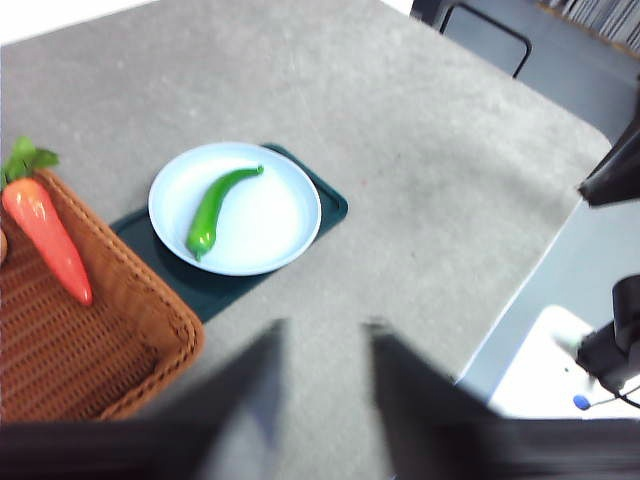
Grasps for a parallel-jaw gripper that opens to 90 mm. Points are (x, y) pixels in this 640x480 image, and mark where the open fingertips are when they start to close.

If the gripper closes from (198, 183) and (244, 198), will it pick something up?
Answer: Yes

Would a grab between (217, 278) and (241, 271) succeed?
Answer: No

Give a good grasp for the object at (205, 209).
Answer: [[192, 206], [232, 209]]

